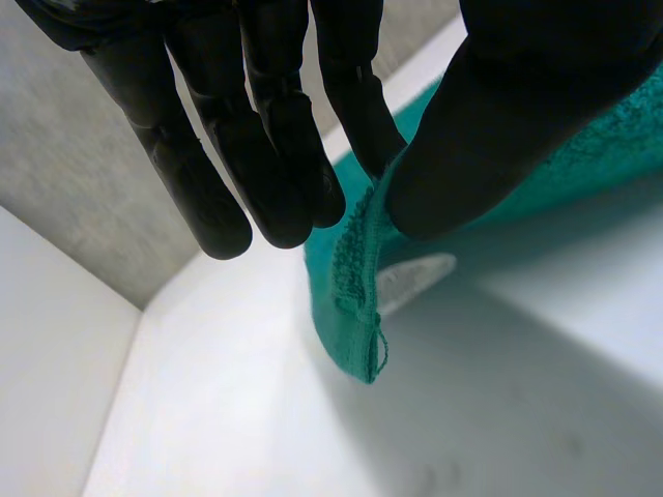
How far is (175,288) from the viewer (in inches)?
23.96

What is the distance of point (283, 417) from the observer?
224mm

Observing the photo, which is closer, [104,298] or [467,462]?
[467,462]

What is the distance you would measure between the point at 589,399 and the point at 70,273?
64.0 cm

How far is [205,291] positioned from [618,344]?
435mm

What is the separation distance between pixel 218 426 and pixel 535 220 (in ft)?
0.74

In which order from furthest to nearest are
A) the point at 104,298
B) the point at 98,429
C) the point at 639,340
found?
the point at 104,298 → the point at 98,429 → the point at 639,340

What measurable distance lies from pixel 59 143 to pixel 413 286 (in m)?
0.58

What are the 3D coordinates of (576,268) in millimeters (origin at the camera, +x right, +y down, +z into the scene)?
(100, 7, 165)

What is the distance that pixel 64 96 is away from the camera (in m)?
0.56

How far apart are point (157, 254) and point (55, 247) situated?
0.14 meters

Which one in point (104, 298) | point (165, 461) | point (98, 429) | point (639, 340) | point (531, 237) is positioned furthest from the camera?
point (104, 298)

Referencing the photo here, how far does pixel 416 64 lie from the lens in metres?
0.62

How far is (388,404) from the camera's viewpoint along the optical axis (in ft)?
0.59

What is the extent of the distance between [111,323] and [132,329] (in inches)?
1.30

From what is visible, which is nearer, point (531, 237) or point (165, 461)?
point (531, 237)

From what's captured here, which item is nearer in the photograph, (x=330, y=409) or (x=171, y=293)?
(x=330, y=409)

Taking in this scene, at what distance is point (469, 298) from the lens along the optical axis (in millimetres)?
192

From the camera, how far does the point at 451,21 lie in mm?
663

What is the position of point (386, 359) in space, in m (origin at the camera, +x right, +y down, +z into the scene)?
(0.027, 0.053, 0.201)

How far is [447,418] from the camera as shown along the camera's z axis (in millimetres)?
157

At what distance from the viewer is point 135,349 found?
0.53 meters

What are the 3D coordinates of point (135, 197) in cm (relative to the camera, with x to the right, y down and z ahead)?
(-30.2, -8.4, 61.9)
